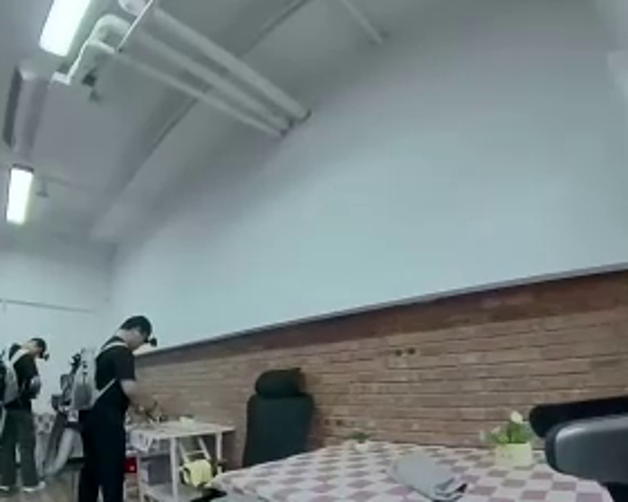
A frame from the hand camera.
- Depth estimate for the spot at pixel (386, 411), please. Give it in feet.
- 4.9 feet
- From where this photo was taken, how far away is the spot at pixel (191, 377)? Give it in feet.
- 9.4 feet
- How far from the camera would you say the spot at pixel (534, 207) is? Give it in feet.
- 3.9 feet
